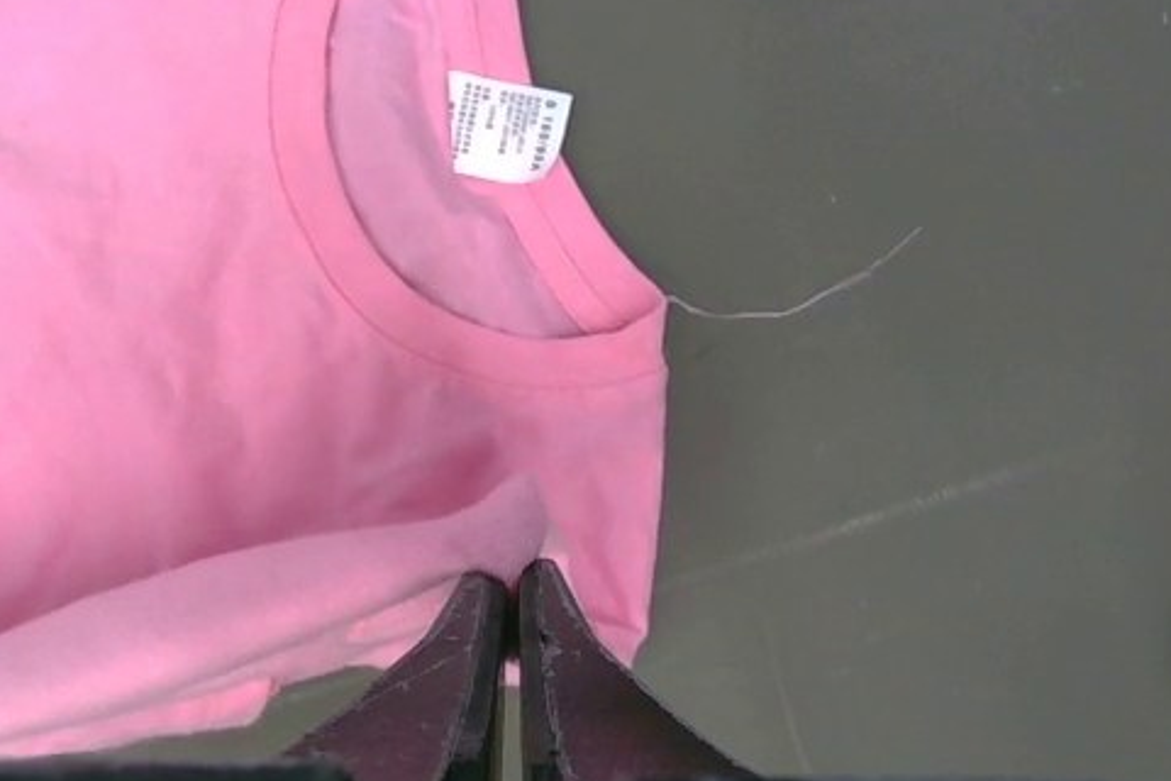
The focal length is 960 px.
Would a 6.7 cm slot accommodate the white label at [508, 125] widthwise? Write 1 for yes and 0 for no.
1
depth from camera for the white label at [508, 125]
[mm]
approximately 299 mm
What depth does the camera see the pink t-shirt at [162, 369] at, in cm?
approximately 31.3 cm
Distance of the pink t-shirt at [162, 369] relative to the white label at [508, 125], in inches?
approximately 5.4 in
